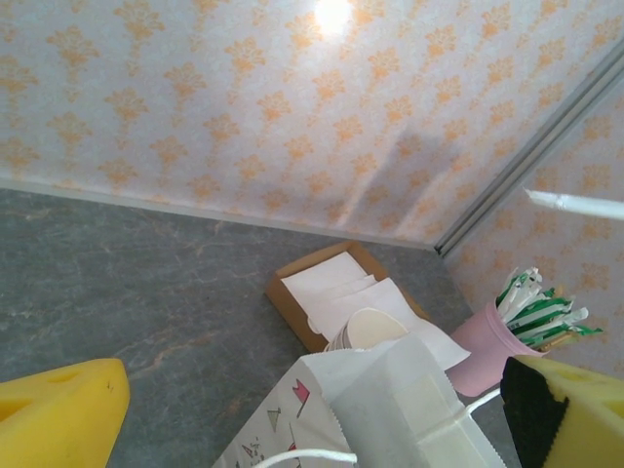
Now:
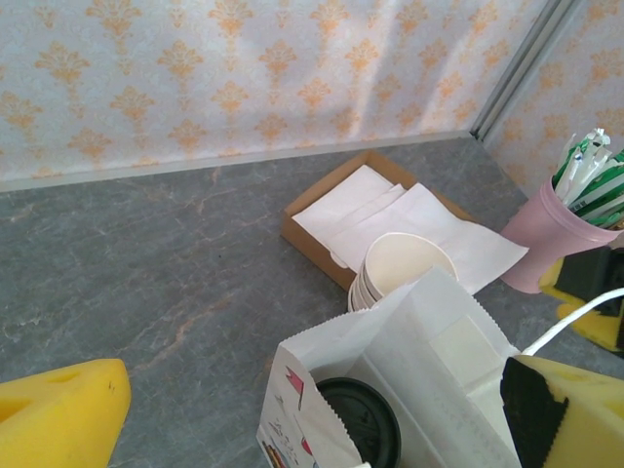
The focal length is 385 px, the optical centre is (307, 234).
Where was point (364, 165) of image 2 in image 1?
[345, 251]
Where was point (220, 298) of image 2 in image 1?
[201, 336]
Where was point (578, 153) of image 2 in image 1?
[518, 282]
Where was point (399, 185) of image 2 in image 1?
[372, 276]
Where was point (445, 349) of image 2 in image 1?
[406, 402]
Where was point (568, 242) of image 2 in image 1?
[503, 354]
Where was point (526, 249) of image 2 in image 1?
[469, 353]
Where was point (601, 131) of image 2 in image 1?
[536, 270]
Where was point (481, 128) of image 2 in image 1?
[444, 246]
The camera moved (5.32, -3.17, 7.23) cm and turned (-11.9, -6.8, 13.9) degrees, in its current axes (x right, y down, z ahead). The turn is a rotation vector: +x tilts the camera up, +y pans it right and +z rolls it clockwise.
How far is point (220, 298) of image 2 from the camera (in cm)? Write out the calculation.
Same point in image 1: (201, 336)
Lens distortion: small
With the camera's turn undone = (201, 336) rotated by (11.9, 6.8, -13.9) degrees = (268, 269)
Shift in x = 268 - 220 = 48 px
Pixels from centre = 268 - 307 = -39 px
Depth = (focal length * move right - pixels from centre * move ahead) / shift = (385 * 5.32 - (-39) * 7.23) / 48 = (2048.2 - (-281.97)) / 48 = 2330.17 / 48 = 48.5 cm
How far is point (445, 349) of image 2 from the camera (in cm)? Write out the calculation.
Same point in image 1: (406, 402)
Lens distortion: small
With the camera's turn undone = (406, 402) rotated by (11.9, 6.8, -13.9) degrees = (477, 286)
Shift in y = 286 - 349 = -63 px
Pixels from centre = 286 - 234 = 52 px
Depth = (focal length * move down - pixels from centre * move ahead) / shift = (385 * (-3.17) - 52 * 7.23) / (-63) = (-1220.45 - 375.96) / (-63) = -1596.41 / (-63) = 25.3 cm
